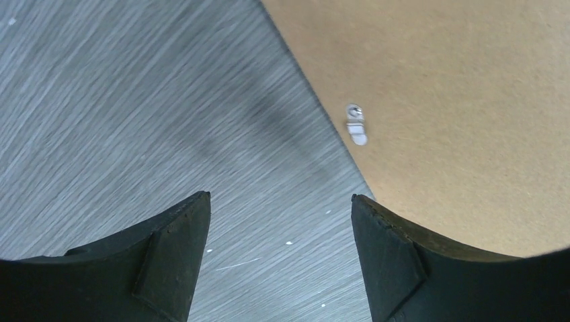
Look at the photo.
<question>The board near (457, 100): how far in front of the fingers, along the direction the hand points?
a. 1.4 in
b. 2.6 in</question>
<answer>a</answer>
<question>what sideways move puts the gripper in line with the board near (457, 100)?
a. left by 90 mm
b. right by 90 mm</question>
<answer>b</answer>
